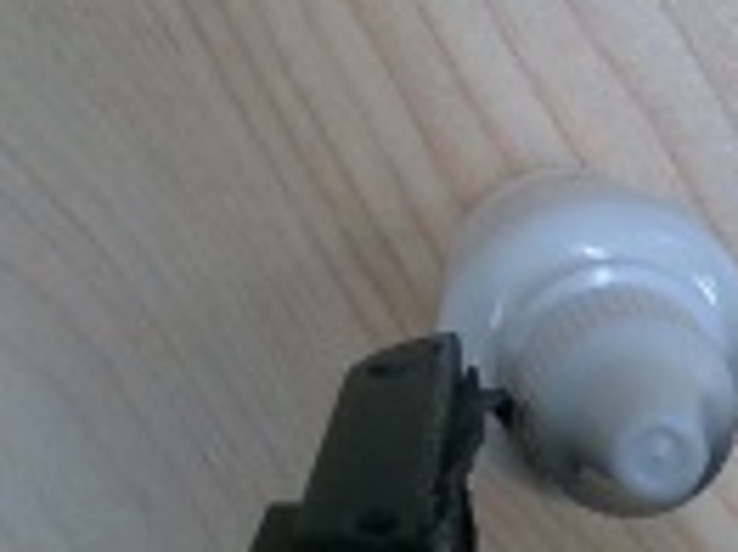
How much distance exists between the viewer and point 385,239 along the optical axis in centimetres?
16.1

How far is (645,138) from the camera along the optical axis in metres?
0.157

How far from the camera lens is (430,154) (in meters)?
0.159

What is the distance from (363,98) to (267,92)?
0.012 metres

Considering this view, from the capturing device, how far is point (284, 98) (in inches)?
6.29

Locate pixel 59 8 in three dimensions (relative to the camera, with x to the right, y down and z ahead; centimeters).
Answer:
(-3.8, -3.3, 16.1)

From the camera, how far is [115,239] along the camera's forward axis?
6.47 inches

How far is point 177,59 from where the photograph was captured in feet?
0.526

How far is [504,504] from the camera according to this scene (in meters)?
0.165

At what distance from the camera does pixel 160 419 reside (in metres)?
0.167

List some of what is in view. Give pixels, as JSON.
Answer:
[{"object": "small white bottle", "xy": [594, 340]}]

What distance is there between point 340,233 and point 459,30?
3.0 centimetres

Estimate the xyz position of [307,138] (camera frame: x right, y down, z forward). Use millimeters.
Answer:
(-7, -17, 160)
